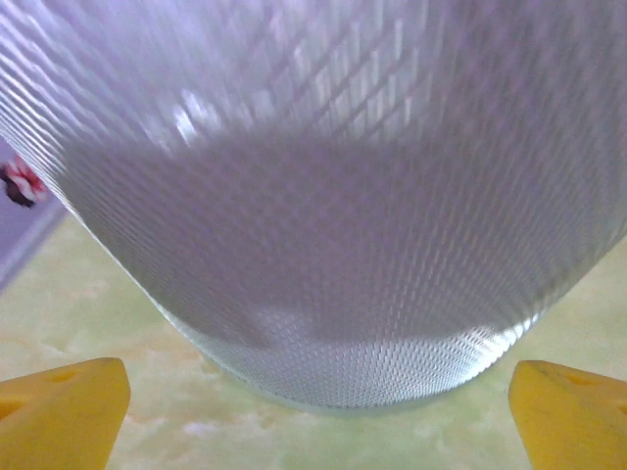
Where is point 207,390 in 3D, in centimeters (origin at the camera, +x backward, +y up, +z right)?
(-18.2, -7.4, -5.0)

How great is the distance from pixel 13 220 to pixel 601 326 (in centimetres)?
40.4

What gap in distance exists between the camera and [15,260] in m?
0.26

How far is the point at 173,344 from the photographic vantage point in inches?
7.80

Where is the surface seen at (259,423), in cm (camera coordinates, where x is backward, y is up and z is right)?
(-17.1, -8.4, -2.4)

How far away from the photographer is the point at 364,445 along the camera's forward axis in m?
0.16

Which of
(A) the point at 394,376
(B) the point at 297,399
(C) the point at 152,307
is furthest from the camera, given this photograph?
(C) the point at 152,307

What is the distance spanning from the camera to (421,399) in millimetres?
171

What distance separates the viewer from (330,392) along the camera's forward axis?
13.9 cm

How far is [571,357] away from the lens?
181 mm

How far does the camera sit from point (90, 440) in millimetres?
78

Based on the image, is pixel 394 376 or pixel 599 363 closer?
pixel 394 376

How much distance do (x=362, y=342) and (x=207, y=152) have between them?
66 mm

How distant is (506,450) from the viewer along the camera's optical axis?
0.16m

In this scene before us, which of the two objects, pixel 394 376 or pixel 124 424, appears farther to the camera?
pixel 124 424

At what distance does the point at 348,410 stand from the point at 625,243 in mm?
189

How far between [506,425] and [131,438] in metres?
0.16

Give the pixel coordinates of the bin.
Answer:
(333,196)
